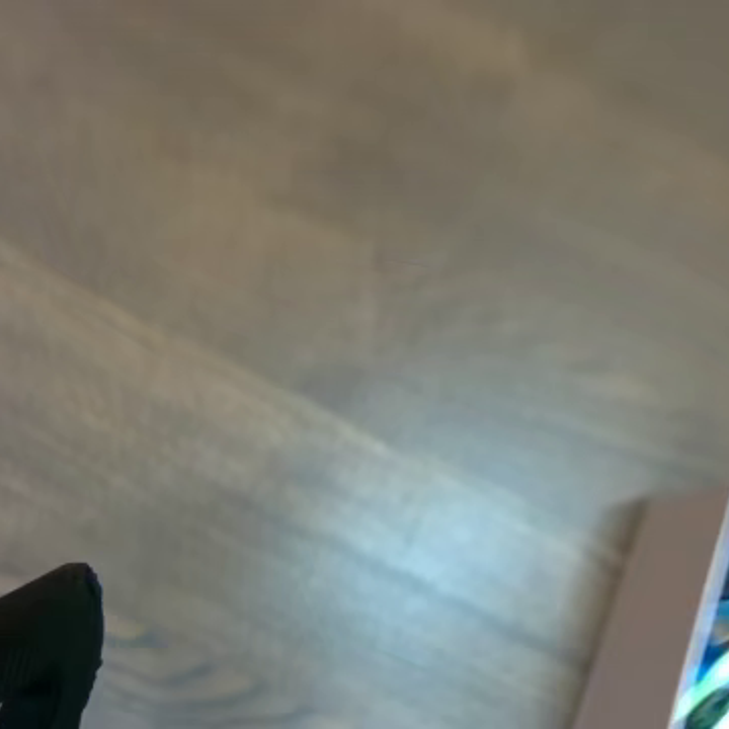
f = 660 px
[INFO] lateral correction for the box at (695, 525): Right: 6.1 inches
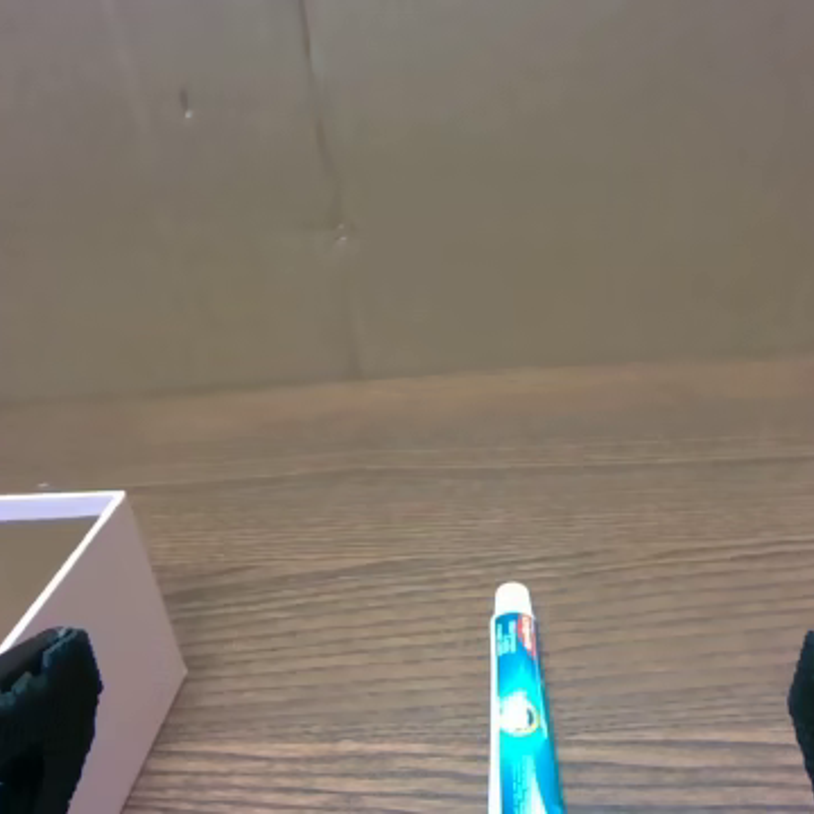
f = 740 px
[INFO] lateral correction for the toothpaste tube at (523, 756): Right: 1.3 inches
